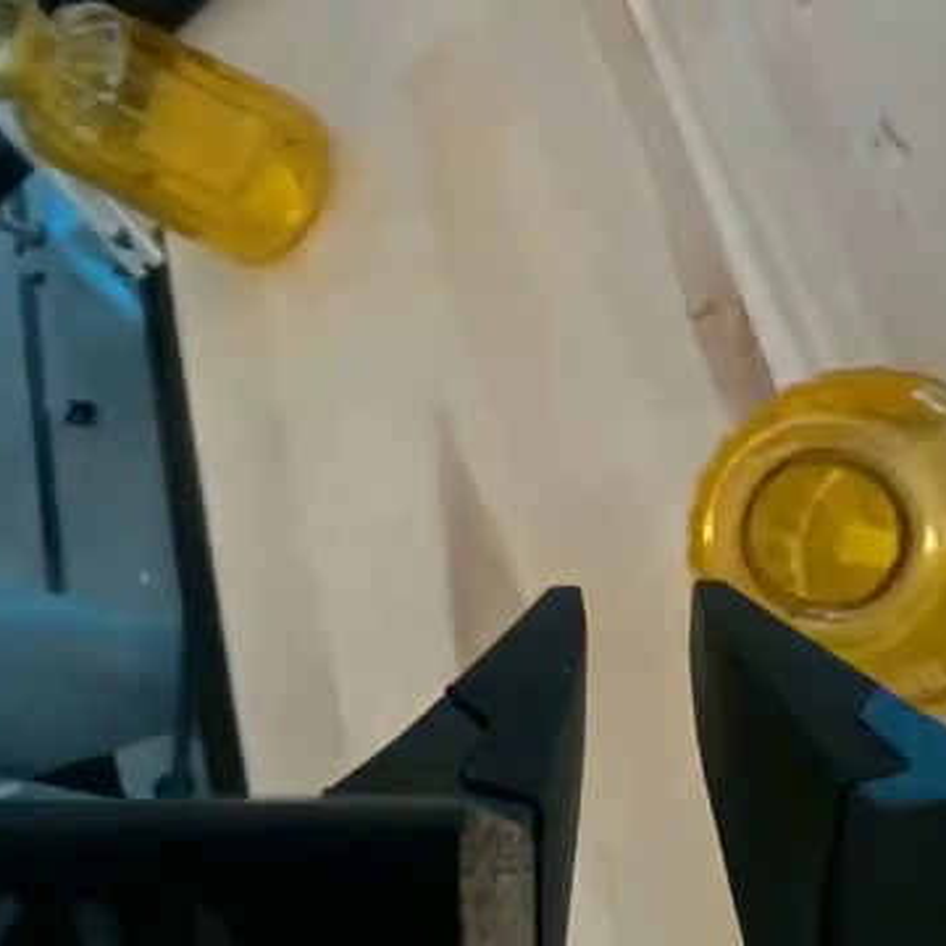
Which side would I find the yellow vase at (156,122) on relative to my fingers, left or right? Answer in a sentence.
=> To center on the yellow vase at (156,122), the arm must translate left.
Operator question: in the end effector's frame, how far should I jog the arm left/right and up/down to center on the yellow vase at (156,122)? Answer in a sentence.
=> The sideways and vertical offset from the gripper's axis to the yellow vase at (156,122) is 14.2 cm to the left and 6.6 cm up.
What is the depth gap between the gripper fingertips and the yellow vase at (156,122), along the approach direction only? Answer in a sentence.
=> To be level with the yellow vase at (156,122), the gripper must still advance 20.6 cm.
